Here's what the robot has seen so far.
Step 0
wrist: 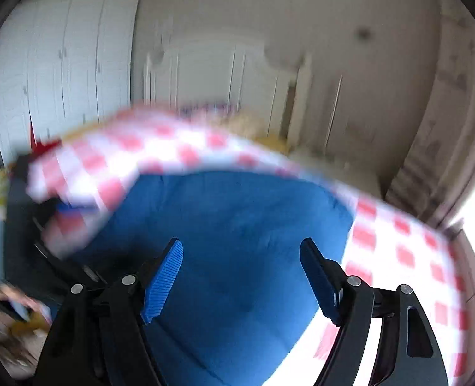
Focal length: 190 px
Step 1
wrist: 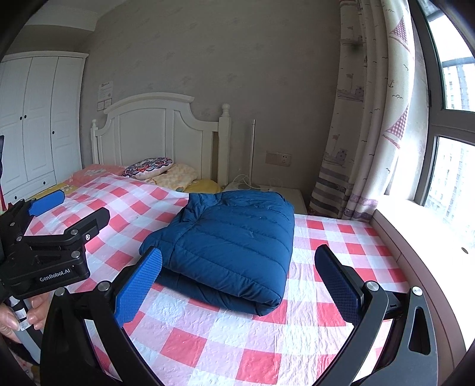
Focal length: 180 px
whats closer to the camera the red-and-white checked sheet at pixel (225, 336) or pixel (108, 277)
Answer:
the red-and-white checked sheet at pixel (225, 336)
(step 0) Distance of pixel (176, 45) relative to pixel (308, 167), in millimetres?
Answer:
1432 mm
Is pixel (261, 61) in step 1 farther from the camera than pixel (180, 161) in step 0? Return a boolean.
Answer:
true
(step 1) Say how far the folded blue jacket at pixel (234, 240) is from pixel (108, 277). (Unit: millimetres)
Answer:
291 mm
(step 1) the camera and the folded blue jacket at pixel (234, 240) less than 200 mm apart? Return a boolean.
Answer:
false
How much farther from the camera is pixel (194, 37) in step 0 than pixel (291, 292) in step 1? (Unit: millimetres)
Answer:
802 mm
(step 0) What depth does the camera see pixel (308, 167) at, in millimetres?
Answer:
892 mm
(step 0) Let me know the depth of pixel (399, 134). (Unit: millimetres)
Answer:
788 mm
